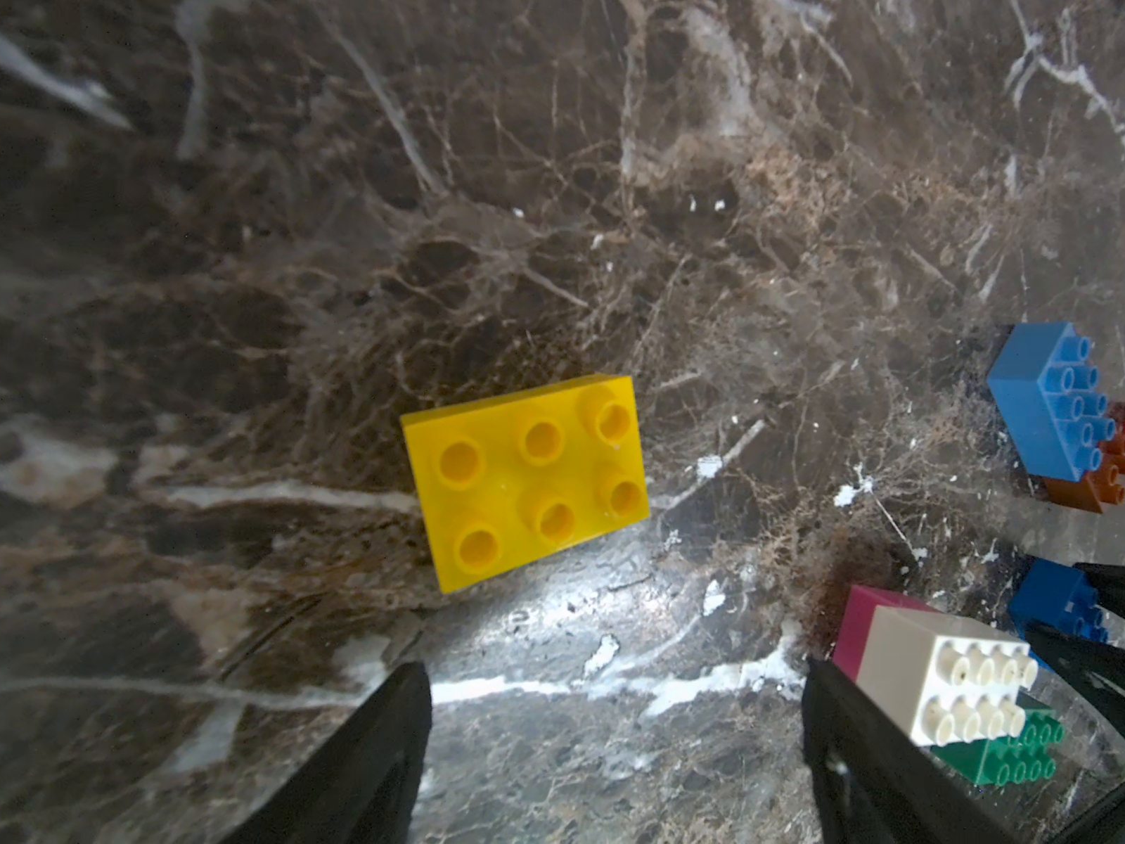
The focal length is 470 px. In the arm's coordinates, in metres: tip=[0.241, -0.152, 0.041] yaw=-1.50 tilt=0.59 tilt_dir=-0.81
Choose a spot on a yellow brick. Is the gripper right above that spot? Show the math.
Yellow brick: at (529, 464)
Where the gripper would land: (556, 614)
Gap right in the image ~ -0.013 m
Gap up in the image ~ 0.042 m
Image right, in the arm's axes = (cos(yaw), sin(yaw)) = (cos(-1.50), sin(-1.50)) = (0.071, -0.997)
Image up, in the arm's axes = (-sin(yaw), cos(yaw)) = (0.997, 0.071)
Move = gap right * image right + gap up * image up = -0.013 * (0.071, -0.997) + 0.042 * (0.997, 0.071) = (0.041, 0.016) m
Target = tip + move = (0.241, -0.152) + (0.041, 0.016) = (0.282, -0.136) m
Length of the move = sqrt(0.041**2 + 0.016**2) = 0.044 m
Lined up (within 0.02 m)? 0.044 >= 0.02, so no
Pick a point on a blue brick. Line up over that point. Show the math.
Blue brick: at (1044, 379)
Where the gripper would land: (556, 614)
Gap right in the image ~ 0.200 m
Gap up in the image ~ 0.055 m
Image right, in the arm's axes = (cos(yaw), sin(yaw)) = (cos(-1.50), sin(-1.50)) = (0.071, -0.997)
Image up, in the arm's axes = (-sin(yaw), cos(yaw)) = (0.997, 0.071)
Move = gap right * image right + gap up * image up = 0.200 * (0.071, -0.997) + 0.055 * (0.997, 0.071) = (0.069, -0.195) m
Target = tip + move = (0.241, -0.152) + (0.069, -0.195) = (0.310, -0.347) m
Length of the move = sqrt(0.069**2 + (-0.195)**2) = 0.207 m
Lined up before the move (within 0.02 m)? 0.207 >= 0.02, so no
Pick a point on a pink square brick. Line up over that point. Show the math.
Pink square brick: at (866, 599)
Where the gripper would land: (556, 614)
Gap right in the image ~ 0.109 m
Gap up in the image ~ -0.016 m, ignoring height (the point only appears above the landing spot because of the viewpoint)
Image right, in the arm's axes = (cos(yaw), sin(yaw)) = (cos(-1.50), sin(-1.50)) = (0.071, -0.997)
Image up, in the arm's axes = (-sin(yaw), cos(yaw)) = (0.997, 0.071)
Move = gap right * image right + gap up * image up = 0.109 * (0.071, -0.997) + (-0.016) * (0.997, 0.071) = (-0.008, -0.110) m
Target = tip + move = (0.241, -0.152) + (-0.008, -0.110) = (0.233, -0.262) m
Length of the move = sqrt((-0.008)**2 + (-0.110)**2) = 0.110 m
Lined up before the move (within 0.02 m)? 0.110 >= 0.02, so no
